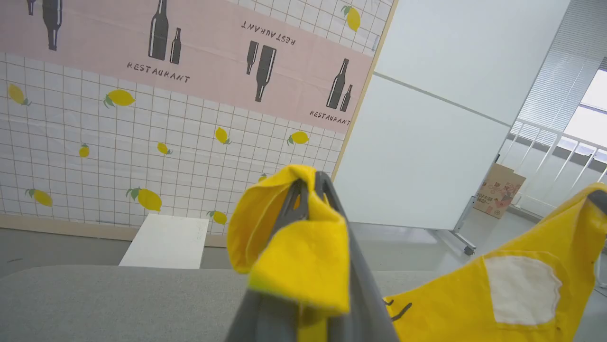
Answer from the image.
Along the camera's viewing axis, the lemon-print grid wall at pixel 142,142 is 752 mm out.
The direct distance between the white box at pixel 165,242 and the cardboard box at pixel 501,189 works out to 2992 mm.
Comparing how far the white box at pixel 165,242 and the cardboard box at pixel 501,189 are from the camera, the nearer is the white box.
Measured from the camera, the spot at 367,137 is 1158 mm away.
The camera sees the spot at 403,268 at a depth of 1232 mm.
